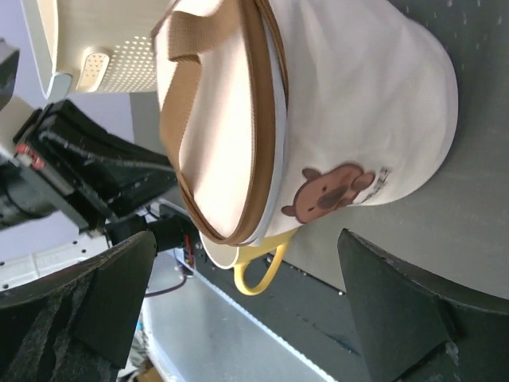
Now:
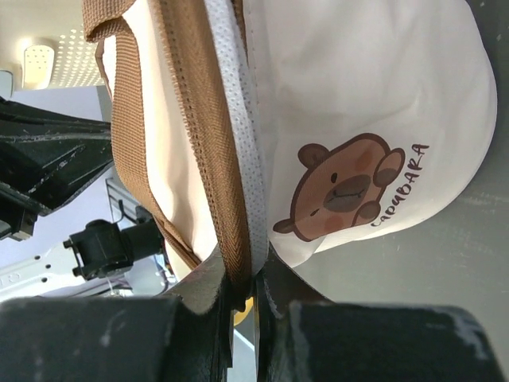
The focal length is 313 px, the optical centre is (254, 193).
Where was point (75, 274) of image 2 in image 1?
hidden
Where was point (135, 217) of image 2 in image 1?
[158, 215]
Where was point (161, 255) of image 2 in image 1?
[181, 249]
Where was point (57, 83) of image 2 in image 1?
[103, 88]
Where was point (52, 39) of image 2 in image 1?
[110, 48]
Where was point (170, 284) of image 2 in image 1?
[188, 278]
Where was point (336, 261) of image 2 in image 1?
hidden
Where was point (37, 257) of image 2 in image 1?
[75, 242]
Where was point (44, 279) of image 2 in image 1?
[80, 261]
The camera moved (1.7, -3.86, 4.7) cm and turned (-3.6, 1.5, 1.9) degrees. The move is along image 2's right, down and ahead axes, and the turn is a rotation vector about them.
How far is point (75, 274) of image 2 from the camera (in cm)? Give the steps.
Match in image 1: hidden, so can't triangulate
Depth by eye ≈ 47.2 cm
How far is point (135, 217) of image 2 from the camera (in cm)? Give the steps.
Match in image 1: (158, 215)
Lens distortion: small
Corrected for the turn = (158, 215) rotated by (3.6, -1.5, -1.9) degrees = (150, 199)
Parallax in y = 199 − 217 = -18 px
Pixels from centre = 199 − 193 = 6 px
Depth = (focal length × move down − pixels from centre × move ahead) ÷ parallax = (313 × (-3.86) − 6 × 4.7) ÷ (-18) = (-1208.18 − 28.2) ÷ (-18) = -1236.38 ÷ (-18) = 68.7 cm
